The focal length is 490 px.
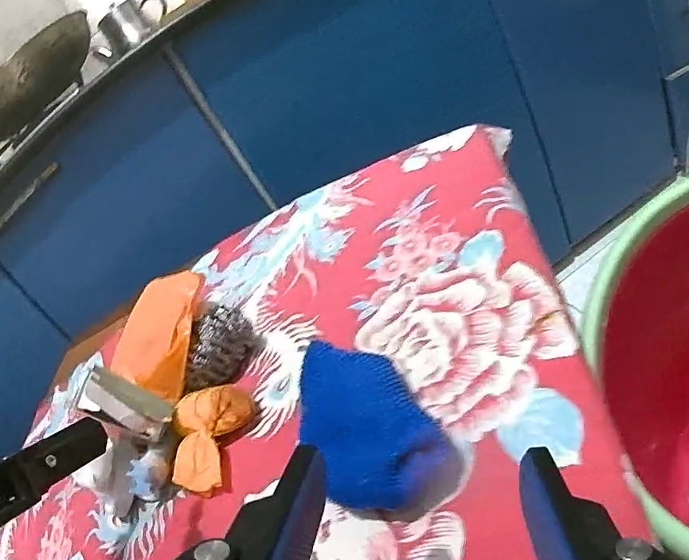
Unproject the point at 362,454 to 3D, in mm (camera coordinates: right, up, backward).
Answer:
(6, -66, -179)

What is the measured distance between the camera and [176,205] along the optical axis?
26.72 inches

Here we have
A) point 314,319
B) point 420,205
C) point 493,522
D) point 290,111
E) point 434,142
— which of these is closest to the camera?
point 493,522

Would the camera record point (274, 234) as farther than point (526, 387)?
Yes

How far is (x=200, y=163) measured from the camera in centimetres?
66.5

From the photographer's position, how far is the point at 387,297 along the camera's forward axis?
28.9 centimetres

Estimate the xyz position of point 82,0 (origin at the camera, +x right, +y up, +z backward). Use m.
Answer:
(-0.631, 0.653, -0.881)

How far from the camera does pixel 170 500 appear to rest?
0.26m

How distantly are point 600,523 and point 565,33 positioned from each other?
90.2 centimetres

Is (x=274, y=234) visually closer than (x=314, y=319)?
No

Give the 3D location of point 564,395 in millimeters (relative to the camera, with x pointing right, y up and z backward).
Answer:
(87, -46, -177)

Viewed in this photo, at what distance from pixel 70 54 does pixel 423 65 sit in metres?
0.61

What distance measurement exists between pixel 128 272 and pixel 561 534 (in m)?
0.72

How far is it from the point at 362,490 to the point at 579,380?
9.7 centimetres

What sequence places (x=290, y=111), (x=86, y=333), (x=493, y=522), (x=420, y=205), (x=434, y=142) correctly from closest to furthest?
(x=493, y=522)
(x=420, y=205)
(x=434, y=142)
(x=86, y=333)
(x=290, y=111)

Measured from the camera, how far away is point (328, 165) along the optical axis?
0.73 m

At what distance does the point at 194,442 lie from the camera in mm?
259

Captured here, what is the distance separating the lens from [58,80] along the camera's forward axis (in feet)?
2.37

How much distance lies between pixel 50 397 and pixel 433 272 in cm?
49.1

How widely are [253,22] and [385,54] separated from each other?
0.660 feet

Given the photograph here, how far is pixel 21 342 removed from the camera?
25.81 inches

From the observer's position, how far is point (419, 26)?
2.210ft

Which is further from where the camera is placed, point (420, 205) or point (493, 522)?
point (420, 205)
